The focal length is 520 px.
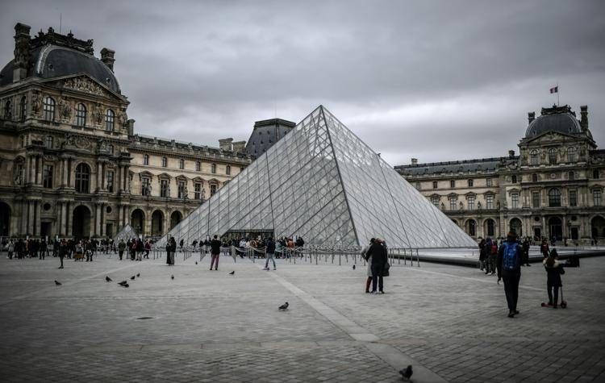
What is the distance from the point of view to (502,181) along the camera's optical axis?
72.3m

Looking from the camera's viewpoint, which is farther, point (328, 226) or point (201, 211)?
point (201, 211)

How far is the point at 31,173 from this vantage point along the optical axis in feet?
150

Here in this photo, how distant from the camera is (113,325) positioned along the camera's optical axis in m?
7.07

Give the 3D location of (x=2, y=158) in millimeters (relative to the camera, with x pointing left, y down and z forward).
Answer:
(27397, -3016, 47312)

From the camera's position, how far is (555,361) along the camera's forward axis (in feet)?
16.8

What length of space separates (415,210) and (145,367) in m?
28.1

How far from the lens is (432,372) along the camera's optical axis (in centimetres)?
473

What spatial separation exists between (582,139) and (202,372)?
70594 millimetres

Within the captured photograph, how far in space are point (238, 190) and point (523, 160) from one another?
50.6 meters

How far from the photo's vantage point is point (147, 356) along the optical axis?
534 cm

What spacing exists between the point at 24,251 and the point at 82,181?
18859 mm

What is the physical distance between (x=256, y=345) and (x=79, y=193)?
158 feet

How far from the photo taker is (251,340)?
6102 mm

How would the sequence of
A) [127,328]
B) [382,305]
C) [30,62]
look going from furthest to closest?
[30,62]
[382,305]
[127,328]

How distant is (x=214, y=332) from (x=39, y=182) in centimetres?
4530

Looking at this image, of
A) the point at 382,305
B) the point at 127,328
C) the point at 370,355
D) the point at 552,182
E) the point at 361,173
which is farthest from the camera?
the point at 552,182

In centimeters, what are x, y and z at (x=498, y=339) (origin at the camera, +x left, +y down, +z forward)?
(-235, 176, 620)

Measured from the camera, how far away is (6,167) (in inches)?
1876

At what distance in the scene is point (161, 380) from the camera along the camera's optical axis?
14.7 ft

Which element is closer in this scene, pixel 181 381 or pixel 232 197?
pixel 181 381

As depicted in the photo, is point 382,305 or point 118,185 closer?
point 382,305

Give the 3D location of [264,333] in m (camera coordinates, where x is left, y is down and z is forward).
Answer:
(0.48, 1.79, 6.53)
